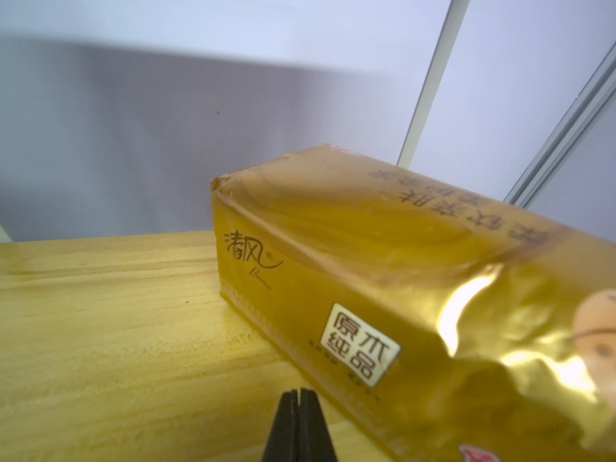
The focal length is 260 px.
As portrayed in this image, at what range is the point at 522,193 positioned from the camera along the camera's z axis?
527 mm

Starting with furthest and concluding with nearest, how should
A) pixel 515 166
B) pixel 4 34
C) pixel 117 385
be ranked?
pixel 515 166 > pixel 4 34 > pixel 117 385

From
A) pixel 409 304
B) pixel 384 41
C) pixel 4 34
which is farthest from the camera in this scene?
pixel 384 41

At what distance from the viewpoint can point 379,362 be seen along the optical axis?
0.284ft

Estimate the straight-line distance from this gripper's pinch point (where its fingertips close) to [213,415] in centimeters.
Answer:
3.7

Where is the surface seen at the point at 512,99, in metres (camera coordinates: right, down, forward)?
(0.295, -0.177, 0.413)

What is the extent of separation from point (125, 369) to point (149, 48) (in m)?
0.256

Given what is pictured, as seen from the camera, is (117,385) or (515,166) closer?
(117,385)

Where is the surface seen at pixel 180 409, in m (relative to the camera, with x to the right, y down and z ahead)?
(-0.053, 0.069, 0.099)

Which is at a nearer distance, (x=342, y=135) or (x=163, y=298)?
(x=163, y=298)

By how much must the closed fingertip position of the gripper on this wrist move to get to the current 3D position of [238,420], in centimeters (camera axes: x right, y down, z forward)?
(-2.2, 1.6, 1.0)

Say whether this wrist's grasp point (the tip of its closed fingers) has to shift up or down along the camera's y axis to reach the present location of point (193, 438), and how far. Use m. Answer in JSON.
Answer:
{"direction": "down", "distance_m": 0.018}

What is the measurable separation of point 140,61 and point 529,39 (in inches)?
18.00

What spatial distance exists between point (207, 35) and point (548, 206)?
1.980 ft

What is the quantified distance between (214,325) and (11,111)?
28.1 cm

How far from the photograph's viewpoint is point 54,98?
231mm

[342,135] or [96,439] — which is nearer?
[96,439]

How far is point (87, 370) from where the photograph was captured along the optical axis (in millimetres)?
103

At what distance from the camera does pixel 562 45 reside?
39.1 cm

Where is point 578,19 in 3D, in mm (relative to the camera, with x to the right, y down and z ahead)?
(342, -252, 377)

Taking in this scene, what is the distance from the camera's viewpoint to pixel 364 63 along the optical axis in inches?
12.15

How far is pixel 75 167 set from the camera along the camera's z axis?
0.871 feet

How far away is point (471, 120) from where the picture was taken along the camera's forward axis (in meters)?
0.409

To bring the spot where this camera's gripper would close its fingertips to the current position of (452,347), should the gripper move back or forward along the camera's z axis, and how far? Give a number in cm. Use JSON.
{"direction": "back", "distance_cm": 2.1}

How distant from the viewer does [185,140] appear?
0.955 feet

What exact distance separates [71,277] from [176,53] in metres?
0.209

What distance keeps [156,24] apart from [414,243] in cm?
27.8
